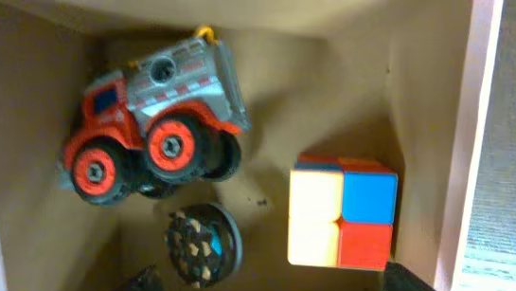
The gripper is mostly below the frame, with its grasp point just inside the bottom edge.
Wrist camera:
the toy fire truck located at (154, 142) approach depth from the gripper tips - 62 millimeters
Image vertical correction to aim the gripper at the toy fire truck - up
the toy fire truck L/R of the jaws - left
